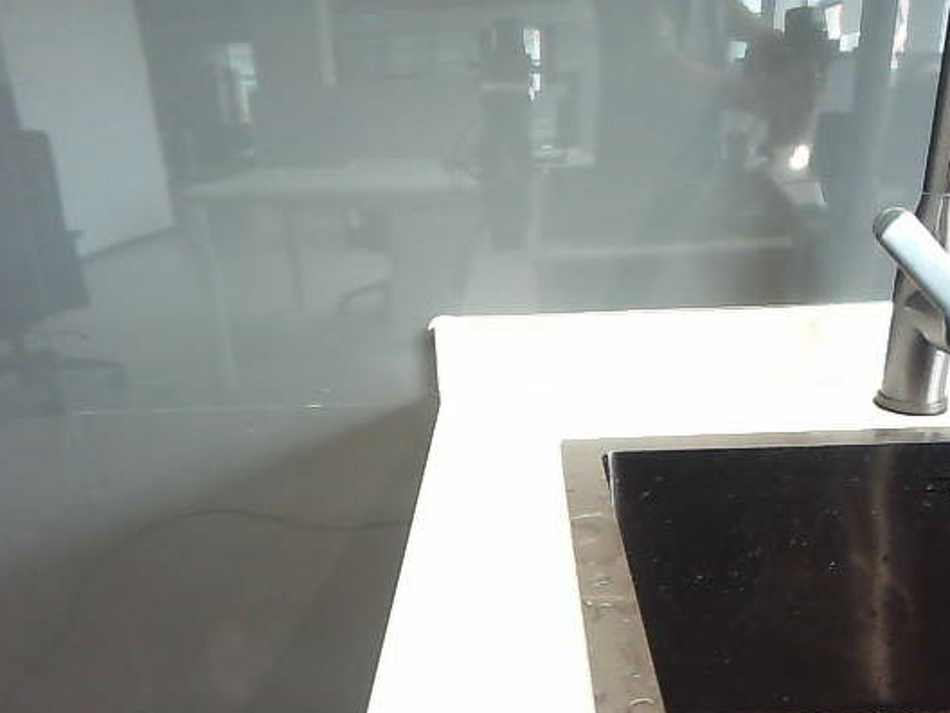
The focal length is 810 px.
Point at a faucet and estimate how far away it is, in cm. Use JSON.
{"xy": [949, 315], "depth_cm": 47.8}
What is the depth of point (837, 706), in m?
0.557
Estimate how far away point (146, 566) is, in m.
0.692
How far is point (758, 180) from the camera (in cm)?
59.3
